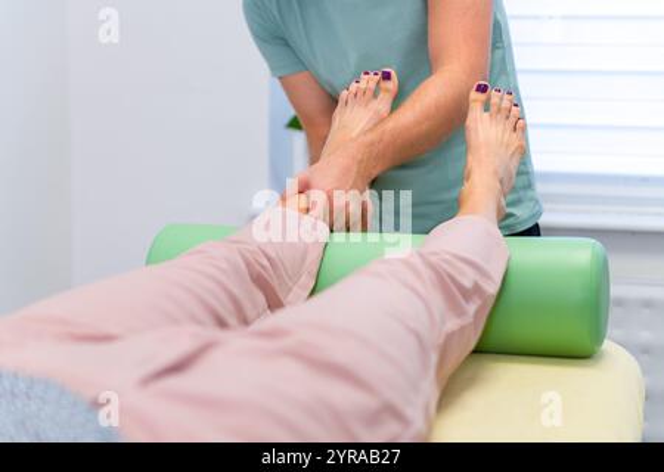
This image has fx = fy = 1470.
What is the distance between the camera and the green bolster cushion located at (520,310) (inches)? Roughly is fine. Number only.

82

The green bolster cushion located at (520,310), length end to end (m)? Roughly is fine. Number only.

0.64

